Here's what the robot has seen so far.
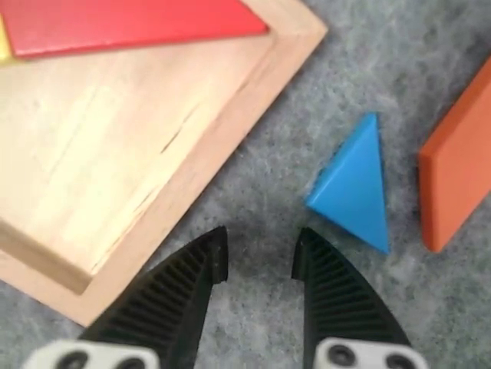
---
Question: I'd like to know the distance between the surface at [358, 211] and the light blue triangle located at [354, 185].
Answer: 0.9cm

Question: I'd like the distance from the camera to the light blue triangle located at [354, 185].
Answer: 10.8cm

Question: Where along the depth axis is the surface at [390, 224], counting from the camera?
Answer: 12.1cm

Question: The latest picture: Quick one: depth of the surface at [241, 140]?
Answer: 10.1cm

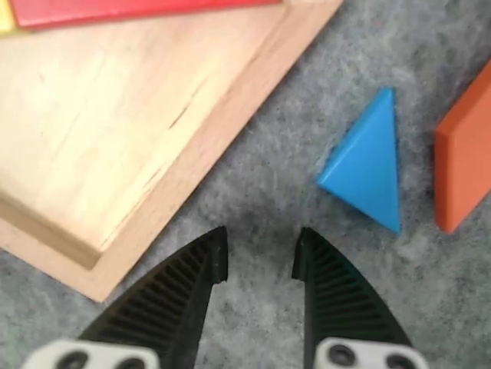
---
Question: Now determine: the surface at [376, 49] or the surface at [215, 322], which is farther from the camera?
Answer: the surface at [215, 322]

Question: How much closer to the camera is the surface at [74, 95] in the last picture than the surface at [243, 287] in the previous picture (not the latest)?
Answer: 2.4cm

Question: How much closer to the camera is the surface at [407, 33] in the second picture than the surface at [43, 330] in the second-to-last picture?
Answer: 2.2cm

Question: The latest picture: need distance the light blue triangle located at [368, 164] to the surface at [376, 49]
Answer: 3.4cm

